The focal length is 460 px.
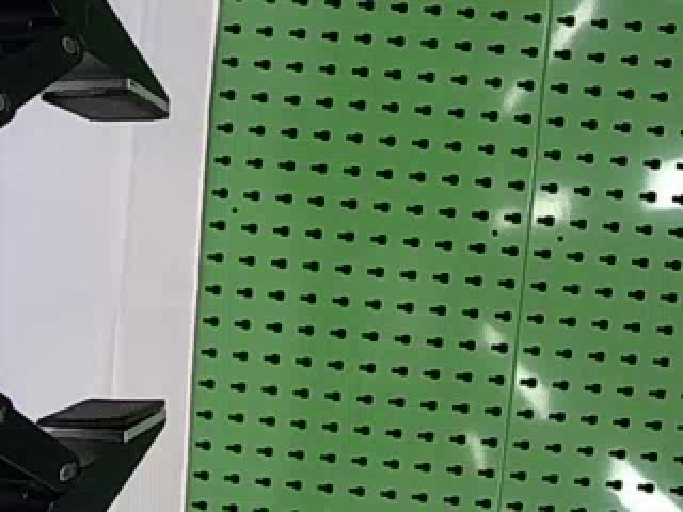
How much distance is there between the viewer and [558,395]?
2.218ft

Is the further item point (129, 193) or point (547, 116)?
point (547, 116)

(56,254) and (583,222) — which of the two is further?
(583,222)

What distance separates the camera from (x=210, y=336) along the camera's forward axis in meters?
0.731

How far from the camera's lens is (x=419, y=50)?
2.240ft

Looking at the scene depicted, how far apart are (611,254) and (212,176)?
617 mm

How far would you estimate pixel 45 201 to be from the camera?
408 mm

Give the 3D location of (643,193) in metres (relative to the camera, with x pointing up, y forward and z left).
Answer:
(0.094, 0.652, -0.452)

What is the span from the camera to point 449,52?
67.8 centimetres

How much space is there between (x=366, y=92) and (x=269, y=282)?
1.059 ft

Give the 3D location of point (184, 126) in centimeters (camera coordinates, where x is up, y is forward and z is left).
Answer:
(19.1, 70.2, 23.0)

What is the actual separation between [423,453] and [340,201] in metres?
0.409

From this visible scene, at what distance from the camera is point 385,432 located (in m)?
0.706

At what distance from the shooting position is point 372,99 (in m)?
0.693

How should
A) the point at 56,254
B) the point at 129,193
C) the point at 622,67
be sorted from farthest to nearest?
1. the point at 622,67
2. the point at 129,193
3. the point at 56,254

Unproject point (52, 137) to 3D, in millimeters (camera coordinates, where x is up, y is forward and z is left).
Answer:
(102, 414, 247)

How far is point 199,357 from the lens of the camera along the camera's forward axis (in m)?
0.733

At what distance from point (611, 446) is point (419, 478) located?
11.79 inches

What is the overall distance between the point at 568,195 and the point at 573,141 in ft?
0.261

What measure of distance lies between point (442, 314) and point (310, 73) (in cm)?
41.7

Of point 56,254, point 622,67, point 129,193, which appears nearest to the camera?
point 56,254

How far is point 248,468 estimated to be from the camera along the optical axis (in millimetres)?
731

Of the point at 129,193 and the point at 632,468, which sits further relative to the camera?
the point at 632,468
